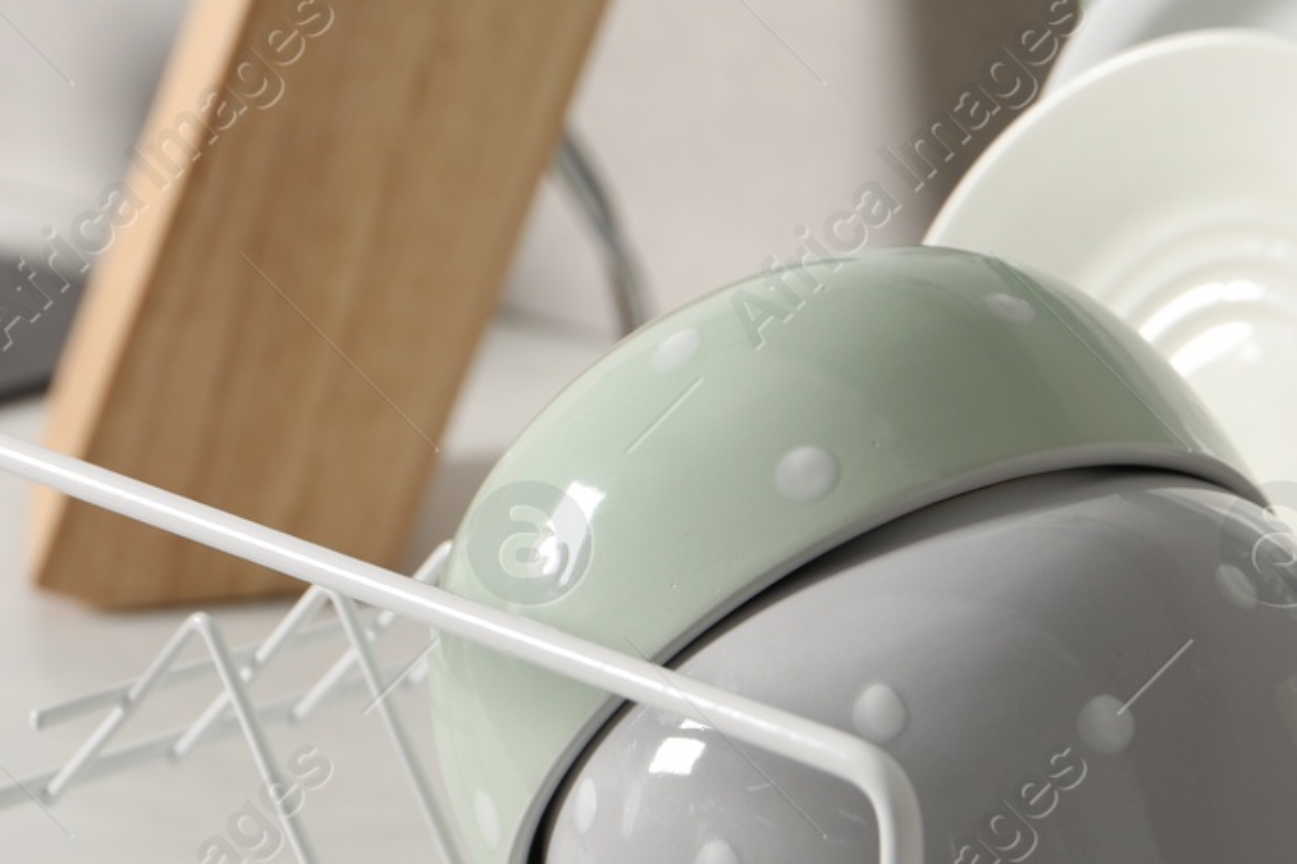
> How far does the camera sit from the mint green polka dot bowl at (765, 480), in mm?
636 millimeters
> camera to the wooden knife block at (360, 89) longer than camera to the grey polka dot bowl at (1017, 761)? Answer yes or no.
Yes
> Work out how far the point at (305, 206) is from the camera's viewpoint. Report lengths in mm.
1027 millimeters
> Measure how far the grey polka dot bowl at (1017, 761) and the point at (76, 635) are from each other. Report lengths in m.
0.452 meters
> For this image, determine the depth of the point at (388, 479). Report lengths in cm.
105.5 centimeters
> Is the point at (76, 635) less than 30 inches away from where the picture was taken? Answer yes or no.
No
